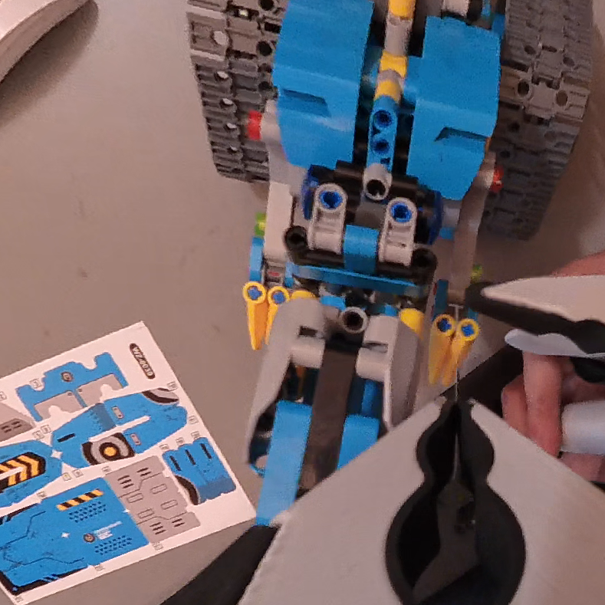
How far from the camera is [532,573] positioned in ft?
0.24

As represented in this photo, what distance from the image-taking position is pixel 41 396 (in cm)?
39.7

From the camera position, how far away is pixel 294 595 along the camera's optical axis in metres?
0.08

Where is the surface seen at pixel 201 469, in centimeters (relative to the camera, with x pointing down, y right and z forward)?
(10.6, -5.9, 39.1)

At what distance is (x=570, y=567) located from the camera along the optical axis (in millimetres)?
74

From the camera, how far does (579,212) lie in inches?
13.23

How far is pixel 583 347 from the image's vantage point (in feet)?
0.58

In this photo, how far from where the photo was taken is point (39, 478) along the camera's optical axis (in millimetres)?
404

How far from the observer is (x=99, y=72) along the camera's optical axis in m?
0.37

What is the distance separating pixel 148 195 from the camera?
0.37 m
